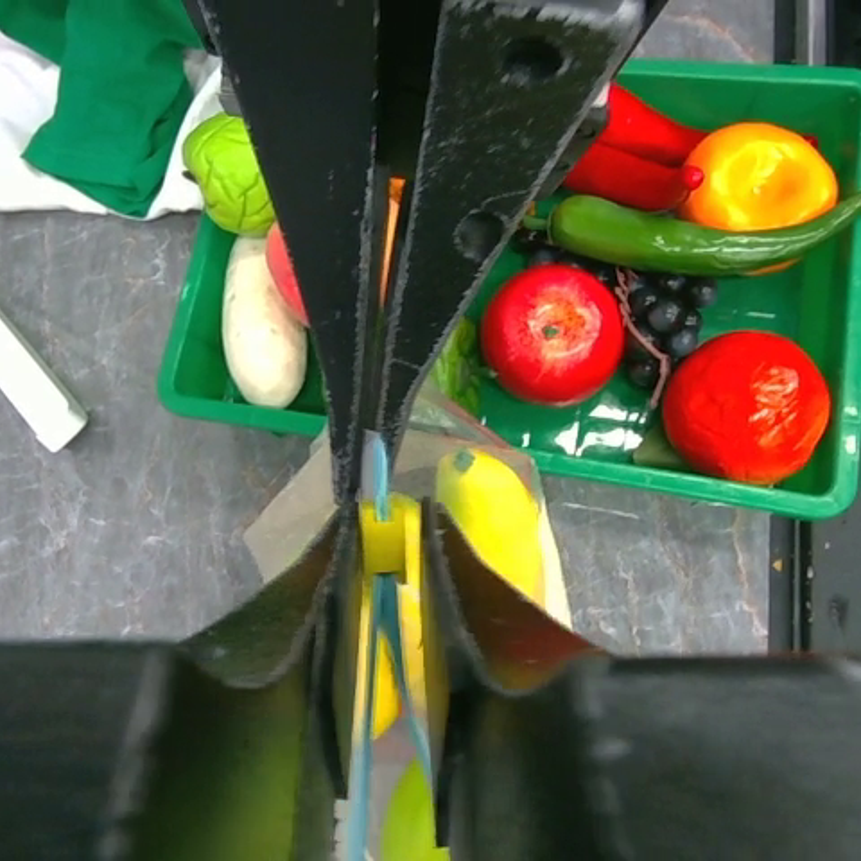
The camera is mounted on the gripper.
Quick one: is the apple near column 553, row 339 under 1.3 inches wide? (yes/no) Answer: No.
